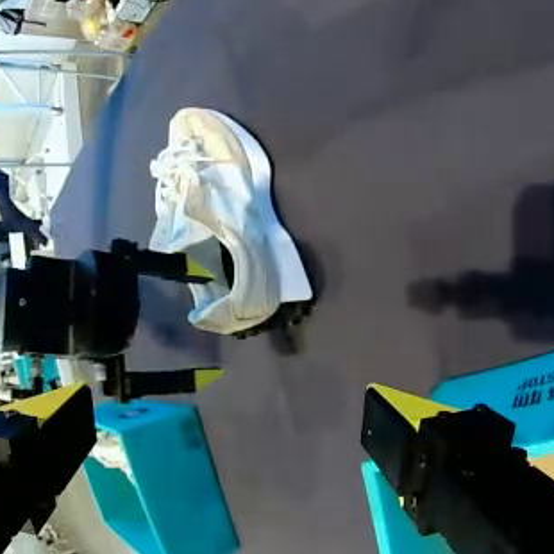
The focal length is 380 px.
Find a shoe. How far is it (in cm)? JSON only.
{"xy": [215, 168], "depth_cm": 39.0}
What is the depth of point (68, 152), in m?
2.97
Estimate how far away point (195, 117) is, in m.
0.42
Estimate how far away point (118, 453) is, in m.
0.61
